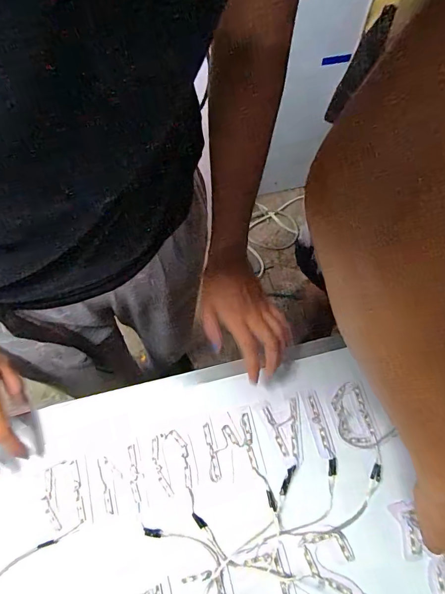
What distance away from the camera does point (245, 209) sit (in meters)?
0.446

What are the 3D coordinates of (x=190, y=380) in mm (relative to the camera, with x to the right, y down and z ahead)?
(-41, 105, 495)

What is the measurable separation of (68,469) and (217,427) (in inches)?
7.05

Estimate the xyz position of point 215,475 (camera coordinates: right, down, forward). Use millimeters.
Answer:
(-8, 209, 458)

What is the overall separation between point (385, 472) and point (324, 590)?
14.4cm

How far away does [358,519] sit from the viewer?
0.452 metres

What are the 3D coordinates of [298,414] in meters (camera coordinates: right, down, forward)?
(0.095, 0.147, 0.490)

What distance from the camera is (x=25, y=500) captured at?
17.34 inches

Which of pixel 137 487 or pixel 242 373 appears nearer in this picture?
pixel 137 487

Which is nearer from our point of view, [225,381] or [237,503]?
[237,503]

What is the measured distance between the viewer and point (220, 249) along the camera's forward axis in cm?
46.7

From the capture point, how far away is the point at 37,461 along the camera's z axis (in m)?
0.456

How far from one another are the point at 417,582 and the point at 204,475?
25.8 centimetres

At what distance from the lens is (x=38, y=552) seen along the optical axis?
421 mm

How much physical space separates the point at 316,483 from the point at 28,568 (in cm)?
32.8

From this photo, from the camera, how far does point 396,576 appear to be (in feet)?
1.418

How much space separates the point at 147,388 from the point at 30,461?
0.505ft

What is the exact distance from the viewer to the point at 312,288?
56.18 inches

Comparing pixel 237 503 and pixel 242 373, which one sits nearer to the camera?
pixel 237 503

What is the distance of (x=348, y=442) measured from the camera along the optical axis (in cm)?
47.9

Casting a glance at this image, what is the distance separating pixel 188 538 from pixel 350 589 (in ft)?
0.602
